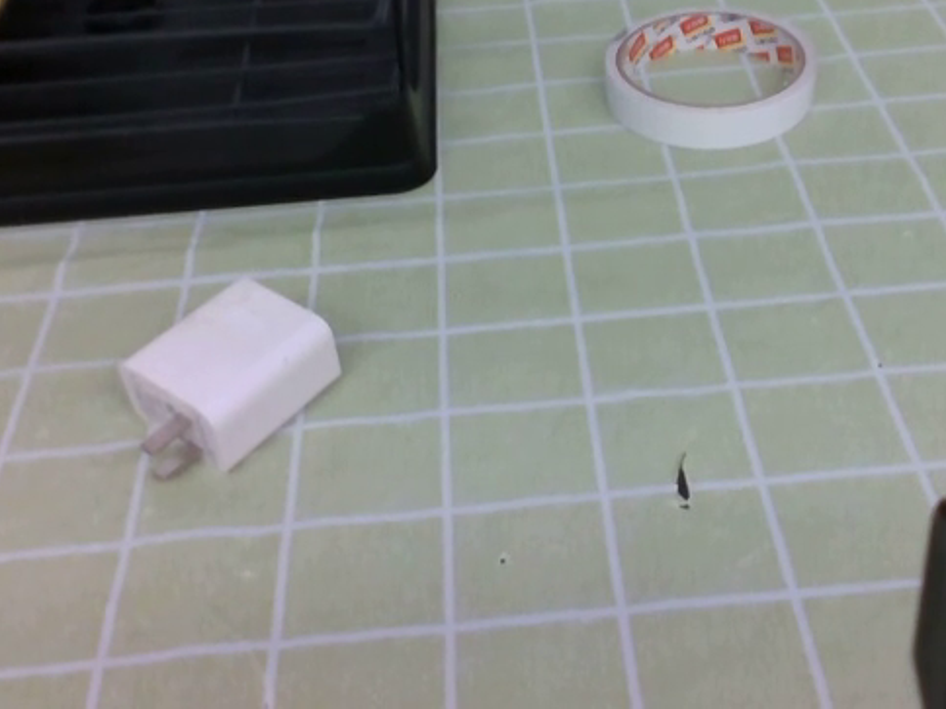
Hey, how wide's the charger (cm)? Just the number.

6.6

